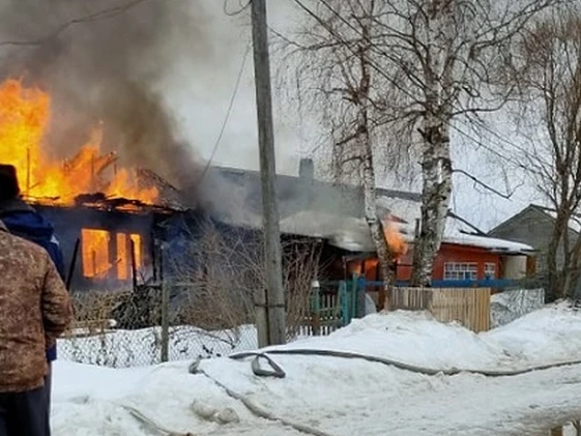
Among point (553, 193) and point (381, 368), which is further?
point (553, 193)

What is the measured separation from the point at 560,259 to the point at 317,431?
44.6ft

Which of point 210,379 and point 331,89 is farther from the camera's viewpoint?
point 331,89

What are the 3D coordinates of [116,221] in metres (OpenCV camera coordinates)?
(-4.70, 0.09, 23.31)

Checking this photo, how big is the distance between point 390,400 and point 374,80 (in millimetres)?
8353

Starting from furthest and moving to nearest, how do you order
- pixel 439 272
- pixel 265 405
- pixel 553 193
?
pixel 439 272 > pixel 553 193 > pixel 265 405

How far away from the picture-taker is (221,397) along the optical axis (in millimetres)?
7411

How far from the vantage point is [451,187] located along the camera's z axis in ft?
48.7

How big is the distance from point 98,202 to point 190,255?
3344 mm

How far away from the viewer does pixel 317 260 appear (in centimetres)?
1689

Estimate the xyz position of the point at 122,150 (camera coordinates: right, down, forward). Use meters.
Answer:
(-4.82, -1.93, 24.76)

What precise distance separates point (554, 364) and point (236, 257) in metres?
5.92

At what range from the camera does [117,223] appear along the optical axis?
23424 mm

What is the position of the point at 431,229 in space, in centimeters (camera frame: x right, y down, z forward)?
(248, 20, 1485)

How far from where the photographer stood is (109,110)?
24.0 m

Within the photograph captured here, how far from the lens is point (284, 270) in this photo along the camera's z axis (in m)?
14.5

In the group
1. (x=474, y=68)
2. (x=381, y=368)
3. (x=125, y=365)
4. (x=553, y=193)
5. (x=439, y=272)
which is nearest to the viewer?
(x=381, y=368)

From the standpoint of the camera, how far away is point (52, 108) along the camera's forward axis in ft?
76.1

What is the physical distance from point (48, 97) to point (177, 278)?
6.99 metres

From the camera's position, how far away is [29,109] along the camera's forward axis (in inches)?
893

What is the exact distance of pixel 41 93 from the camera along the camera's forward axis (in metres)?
22.9

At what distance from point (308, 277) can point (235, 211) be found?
1130 cm

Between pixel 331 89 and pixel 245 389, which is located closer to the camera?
pixel 245 389
